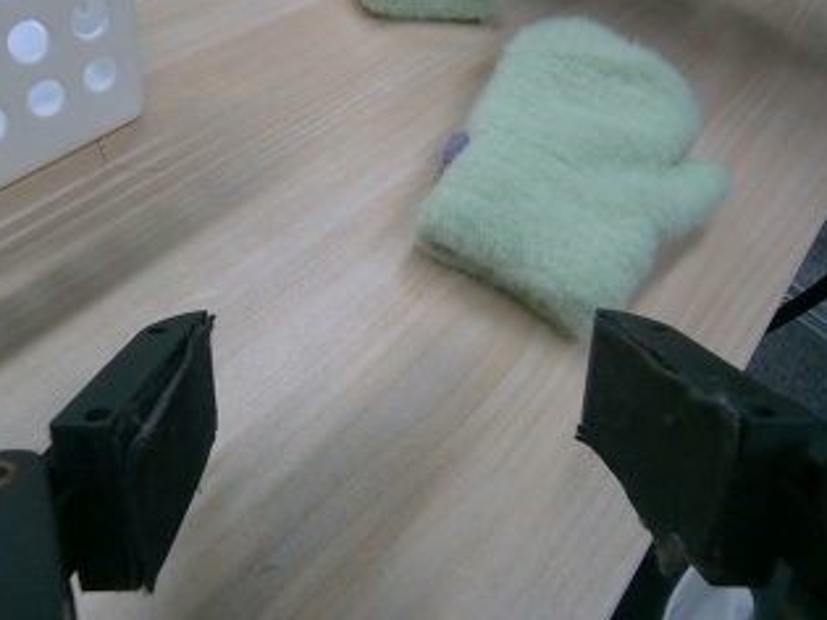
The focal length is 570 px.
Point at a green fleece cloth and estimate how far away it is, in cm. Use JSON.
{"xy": [571, 187], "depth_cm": 15.4}
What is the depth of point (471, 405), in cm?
13.9
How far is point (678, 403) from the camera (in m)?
0.07
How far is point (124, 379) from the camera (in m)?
0.07
